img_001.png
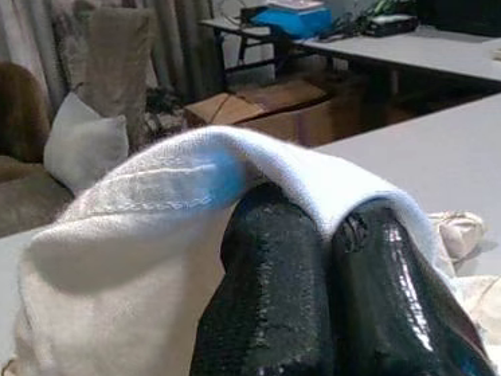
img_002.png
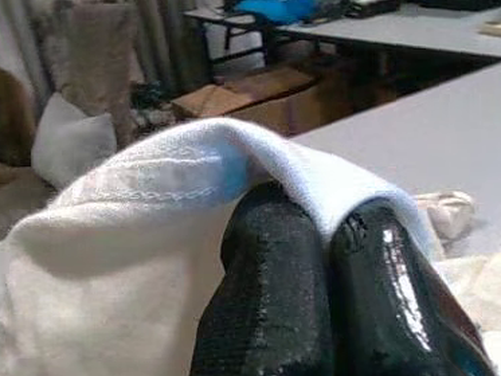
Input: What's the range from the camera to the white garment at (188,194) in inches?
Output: 4.0 inches
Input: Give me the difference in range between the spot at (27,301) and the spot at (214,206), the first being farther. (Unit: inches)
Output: 1.1 inches
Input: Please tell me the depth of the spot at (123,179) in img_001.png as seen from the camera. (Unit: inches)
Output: 4.3 inches
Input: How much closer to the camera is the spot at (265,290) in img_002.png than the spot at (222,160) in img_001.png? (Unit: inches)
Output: 1.3 inches
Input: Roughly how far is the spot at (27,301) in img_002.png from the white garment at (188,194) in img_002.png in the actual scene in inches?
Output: 2.1 inches
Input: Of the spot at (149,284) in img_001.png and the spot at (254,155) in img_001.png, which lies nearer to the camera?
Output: the spot at (254,155) in img_001.png
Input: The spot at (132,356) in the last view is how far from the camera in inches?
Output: 4.7 inches
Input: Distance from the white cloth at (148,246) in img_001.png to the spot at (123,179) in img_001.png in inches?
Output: 0.6 inches
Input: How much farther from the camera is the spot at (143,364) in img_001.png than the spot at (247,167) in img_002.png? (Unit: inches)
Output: 1.1 inches
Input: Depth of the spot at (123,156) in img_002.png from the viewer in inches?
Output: 4.4 inches
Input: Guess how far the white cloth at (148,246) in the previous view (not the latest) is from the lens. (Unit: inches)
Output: 4.3 inches
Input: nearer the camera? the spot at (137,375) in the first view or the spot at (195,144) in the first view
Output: the spot at (195,144) in the first view
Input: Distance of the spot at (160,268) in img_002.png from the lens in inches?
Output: 4.4 inches
